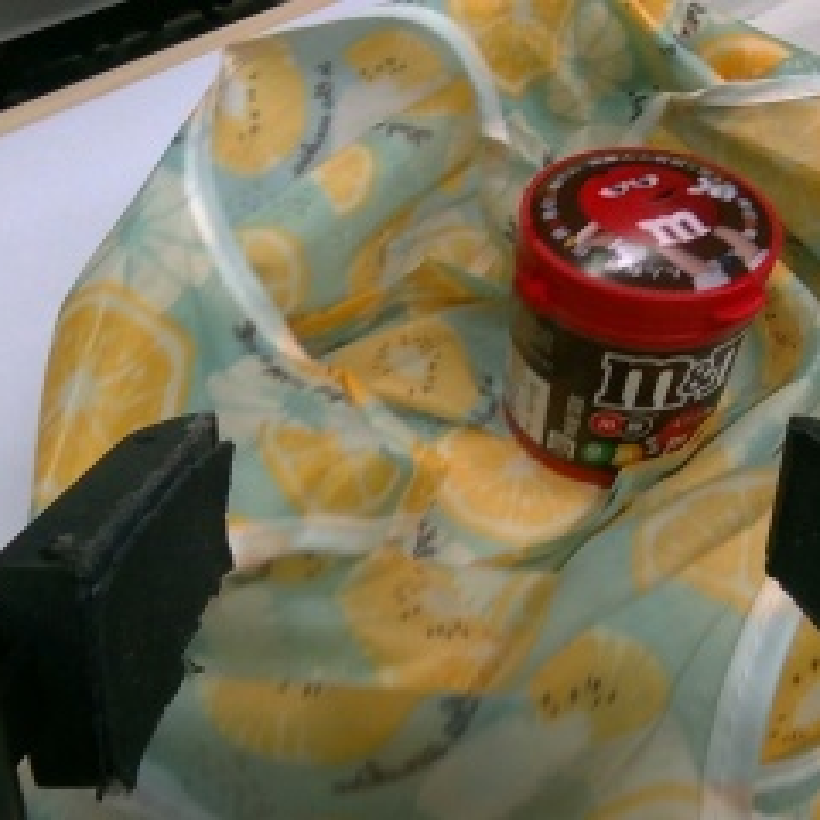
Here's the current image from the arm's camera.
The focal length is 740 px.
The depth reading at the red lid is 6.8 inches.
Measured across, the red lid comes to 2.3 inches.
